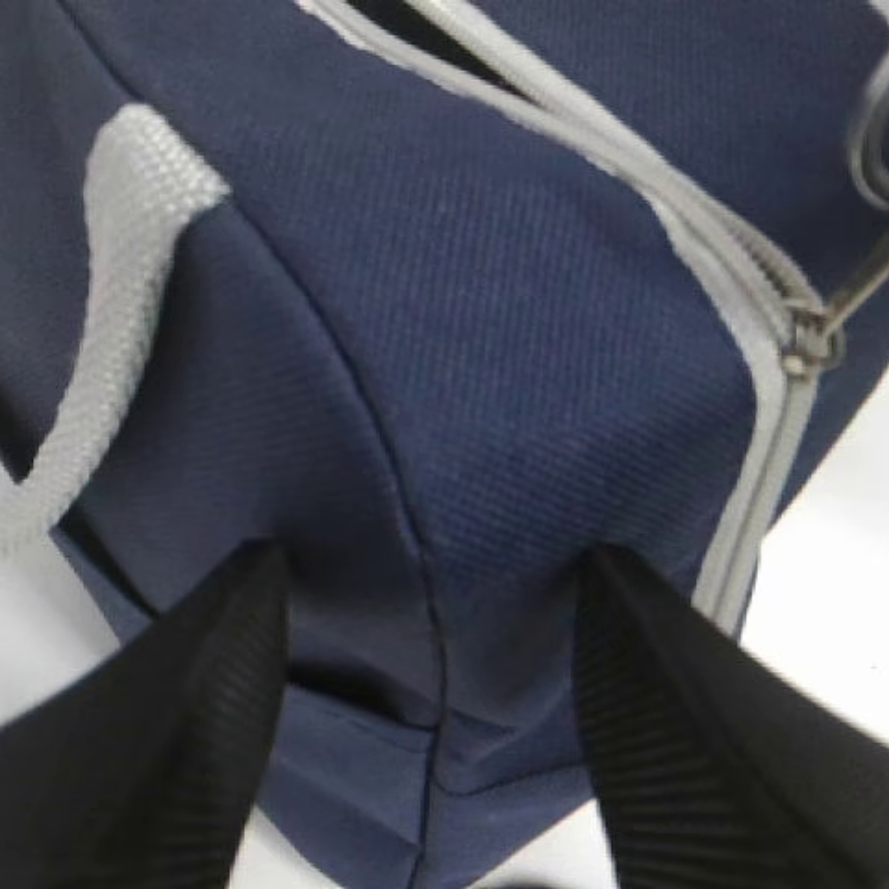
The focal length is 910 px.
In which direction and by how much should the end effector translate sideways to align with the zipper @ column 773, row 313? Roughly is fine.
0.04 metres right

Say how far the tool tip is from the bag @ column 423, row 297. Roughly is fine.
approx. 0.05 metres

From the hand camera, give the zipper @ column 773, row 313's vertical offset from the gripper centerline. Roughly is fine.
0.04 metres up

